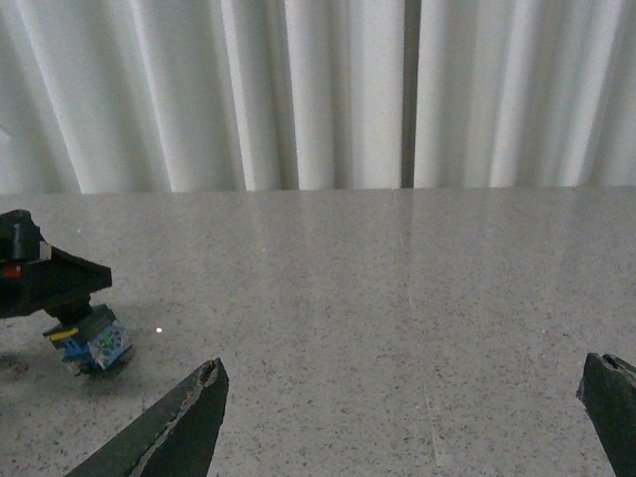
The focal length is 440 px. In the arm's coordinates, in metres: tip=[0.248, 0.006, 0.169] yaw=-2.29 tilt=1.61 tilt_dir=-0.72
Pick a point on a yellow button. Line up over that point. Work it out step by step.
Yellow button: pixel (64, 334)
Where the gripper would land: below the image
Offset right in the image ≈ -0.211 m
Offset up in the image ≈ 0.164 m
Image right, in the arm's axes = (cos(yaw), sin(yaw)) = (cos(-2.29), sin(-2.29)) = (-0.659, -0.752)
Image up, in the arm's axes = (-sin(yaw), cos(yaw)) = (0.752, -0.659)
Move = offset right · image right + offset up · image up = -0.211 · (-0.659, -0.752) + 0.164 · (0.752, -0.659) = (0.262, 0.051) m
Goal = tip + move = (0.248, 0.006) + (0.262, 0.051) = (0.510, 0.057) m
Distance to move = √(0.262² + 0.051²) = 0.267 m
Lined up before the move (within 0.02 m)? 0.267 ≥ 0.02, so no
